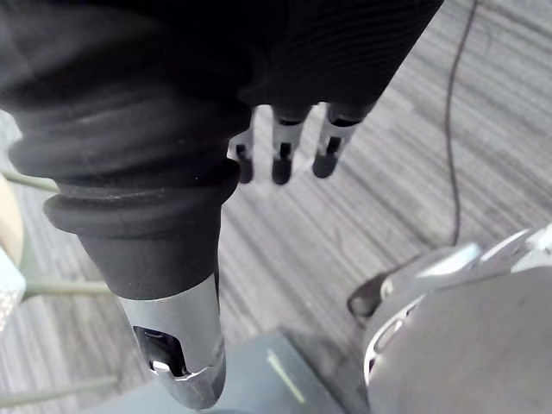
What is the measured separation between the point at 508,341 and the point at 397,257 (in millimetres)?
497

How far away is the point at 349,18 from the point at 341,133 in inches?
3.34

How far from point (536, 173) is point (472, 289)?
1.804 feet

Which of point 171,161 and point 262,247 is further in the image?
point 262,247

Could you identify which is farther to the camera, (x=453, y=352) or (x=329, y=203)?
(x=329, y=203)

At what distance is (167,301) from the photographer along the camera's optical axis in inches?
2.74

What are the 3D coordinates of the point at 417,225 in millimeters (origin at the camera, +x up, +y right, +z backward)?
(-21, 323, -566)

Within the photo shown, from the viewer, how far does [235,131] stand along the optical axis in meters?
0.063

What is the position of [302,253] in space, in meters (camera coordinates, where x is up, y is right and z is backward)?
(-0.092, 0.084, -0.648)

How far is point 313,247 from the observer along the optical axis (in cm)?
64.0

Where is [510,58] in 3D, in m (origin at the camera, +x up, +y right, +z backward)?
(0.340, 0.522, -0.554)

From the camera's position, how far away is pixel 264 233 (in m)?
0.699

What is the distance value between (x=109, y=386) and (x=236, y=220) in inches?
26.12

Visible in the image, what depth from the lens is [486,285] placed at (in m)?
0.148

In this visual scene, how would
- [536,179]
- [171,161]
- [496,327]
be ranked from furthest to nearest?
[536,179]
[496,327]
[171,161]

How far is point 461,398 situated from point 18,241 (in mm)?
585

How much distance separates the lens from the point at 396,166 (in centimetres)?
60.5

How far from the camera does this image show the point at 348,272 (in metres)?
0.597

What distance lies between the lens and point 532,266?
0.137 meters

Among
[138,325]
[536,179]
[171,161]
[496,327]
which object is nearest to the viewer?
[171,161]

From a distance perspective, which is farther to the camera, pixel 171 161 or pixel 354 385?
pixel 354 385

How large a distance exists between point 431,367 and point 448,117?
0.629m

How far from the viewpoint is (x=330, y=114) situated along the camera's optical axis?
12.8cm
